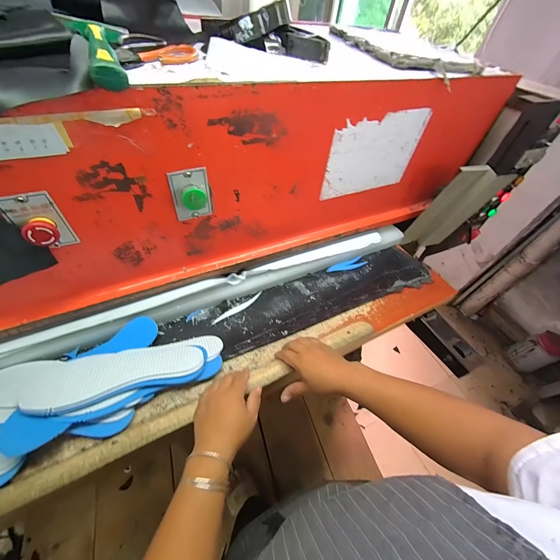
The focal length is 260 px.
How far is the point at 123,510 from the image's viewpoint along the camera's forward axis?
39.32 inches

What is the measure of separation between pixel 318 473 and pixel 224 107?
135.0 cm

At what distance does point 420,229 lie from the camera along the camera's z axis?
2.544 feet

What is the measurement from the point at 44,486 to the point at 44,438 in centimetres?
6.3

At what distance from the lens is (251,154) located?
0.434 m

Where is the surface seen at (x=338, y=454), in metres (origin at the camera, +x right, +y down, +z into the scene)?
(0.263, 0.785, 1.174)

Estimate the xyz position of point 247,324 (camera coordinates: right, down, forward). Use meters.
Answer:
(-0.073, 0.100, 0.582)

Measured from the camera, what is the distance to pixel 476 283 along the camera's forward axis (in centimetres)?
178.6

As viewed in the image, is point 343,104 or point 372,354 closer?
point 343,104

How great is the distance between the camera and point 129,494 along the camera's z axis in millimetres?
1026

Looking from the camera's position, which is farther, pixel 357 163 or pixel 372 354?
pixel 372 354

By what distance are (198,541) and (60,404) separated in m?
0.293

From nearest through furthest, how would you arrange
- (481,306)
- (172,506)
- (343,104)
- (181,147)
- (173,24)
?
1. (172,506)
2. (181,147)
3. (343,104)
4. (173,24)
5. (481,306)

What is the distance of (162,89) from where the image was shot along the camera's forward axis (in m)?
0.321

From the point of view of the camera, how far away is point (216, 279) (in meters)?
0.583

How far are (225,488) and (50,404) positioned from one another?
303 millimetres

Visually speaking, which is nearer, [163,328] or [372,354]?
[163,328]

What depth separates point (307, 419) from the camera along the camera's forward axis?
1242 millimetres

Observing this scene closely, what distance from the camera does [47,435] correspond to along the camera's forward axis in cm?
37.8

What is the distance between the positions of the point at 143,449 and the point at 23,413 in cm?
89.9

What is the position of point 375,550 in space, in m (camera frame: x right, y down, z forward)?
(0.068, 0.193, 0.187)

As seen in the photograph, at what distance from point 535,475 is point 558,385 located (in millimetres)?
1967

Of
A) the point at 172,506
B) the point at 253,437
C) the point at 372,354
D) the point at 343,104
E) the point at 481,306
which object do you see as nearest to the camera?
the point at 172,506
